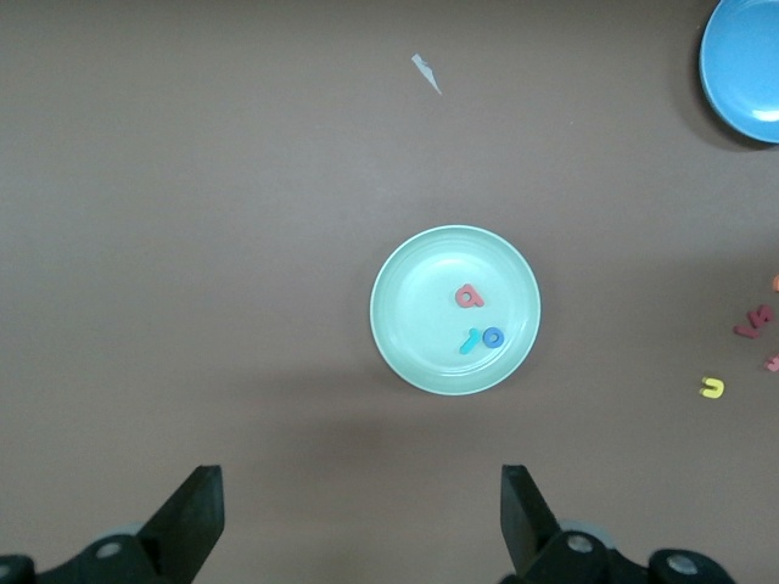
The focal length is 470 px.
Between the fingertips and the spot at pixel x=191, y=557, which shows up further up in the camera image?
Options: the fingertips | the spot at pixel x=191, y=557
the fingertips
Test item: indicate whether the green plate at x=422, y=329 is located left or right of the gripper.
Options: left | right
right
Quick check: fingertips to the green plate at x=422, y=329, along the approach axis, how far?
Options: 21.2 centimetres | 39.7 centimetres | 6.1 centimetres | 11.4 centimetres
39.7 centimetres
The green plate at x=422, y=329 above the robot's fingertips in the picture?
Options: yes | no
yes
